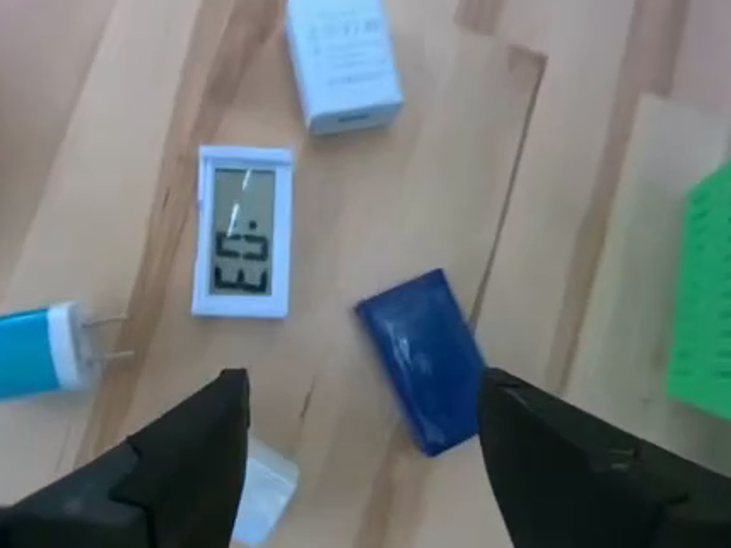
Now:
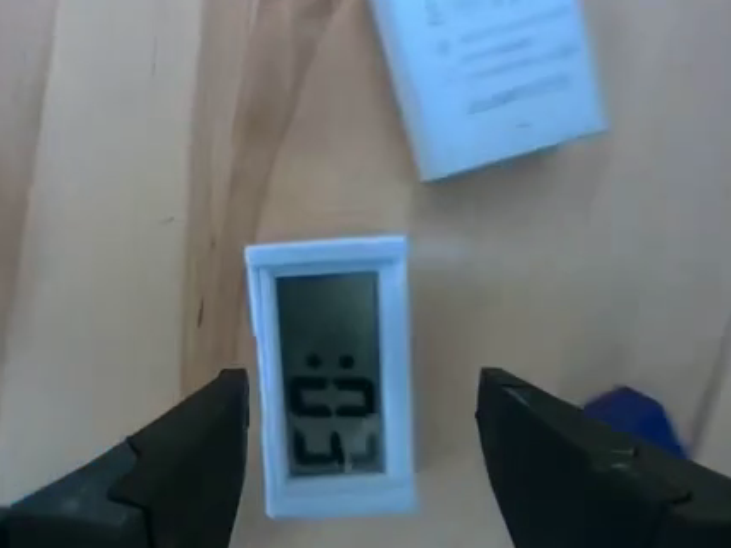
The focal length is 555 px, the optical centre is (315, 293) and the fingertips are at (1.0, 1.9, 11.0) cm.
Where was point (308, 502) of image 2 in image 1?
[219, 307]
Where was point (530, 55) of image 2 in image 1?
[364, 60]
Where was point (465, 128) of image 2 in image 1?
[327, 91]
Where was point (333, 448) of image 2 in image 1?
[239, 278]
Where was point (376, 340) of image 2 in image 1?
[272, 213]
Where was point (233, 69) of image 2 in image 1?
[206, 62]
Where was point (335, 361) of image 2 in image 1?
[246, 224]
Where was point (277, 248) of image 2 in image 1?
[218, 149]
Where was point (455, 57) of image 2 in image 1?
[323, 56]
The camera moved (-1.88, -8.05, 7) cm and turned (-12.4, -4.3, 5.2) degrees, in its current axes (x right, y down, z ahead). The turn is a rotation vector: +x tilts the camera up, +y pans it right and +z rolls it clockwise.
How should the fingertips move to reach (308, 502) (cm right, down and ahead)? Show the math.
Match in image 1: (219, 307)
Lens distortion: small
With the camera's turn undone = (219, 307) rotated by (12.4, 4.3, -5.2) degrees = (256, 193)
Disparity in y = 193 - 502 = -309 px
Pixels from centre = 193 - 293 = -100 px
Depth = (focal length * move down - pixels from centre * move ahead) / disparity = (555 * (-8.05) - (-100) * 7) / (-309) = (-4467.75 - (-700)) / (-309) = -3767.75 / (-309) = 12.2 cm
Right of the camera = (x - centre x) * depth / focal length = (308 - 315) * 12.2 / 555 = -0.2 cm
Down from the camera = (y - centre y) * depth / focal length = (502 - 293) * 12.2 / 555 = 4.6 cm
Offset = (right, down, depth) - fingertips = (-0.2, 4.6, 12.2) - (1.0, 1.9, 11.0) = (-1.2, 2.7, 1.2) cm
If I closed now, would that point be between the fingertips? no
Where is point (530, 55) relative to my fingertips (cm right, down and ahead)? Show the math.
Match in image 1: (364, 60)
Lens distortion: small
With the camera's turn undone = (364, 60) rotated by (12.4, 4.3, -5.2) degrees = (385, -107)
Disparity in y = -107 - 55 = -162 px
Pixels from centre = -107 - 293 = -400 px
Depth = (focal length * move down - pixels from centre * move ahead) / disparity = (555 * (-8.05) - (-400) * 7) / (-162) = (-4467.75 - (-2800)) / (-162) = -1667.75 / (-162) = 10.3 cm
Right of the camera = (x - centre x) * depth / focal length = (530 - 315) * 10.3 / 555 = 4.0 cm
Down from the camera = (y - centre y) * depth / focal length = (55 - 293) * 10.3 / 555 = -4.4 cm
Offset = (right, down, depth) - fingertips = (4.0, -4.4, 10.3) - (1.0, 1.9, 11.0) = (3.0, -6.3, -0.7) cm
If I closed now, would that point be between the fingertips? no
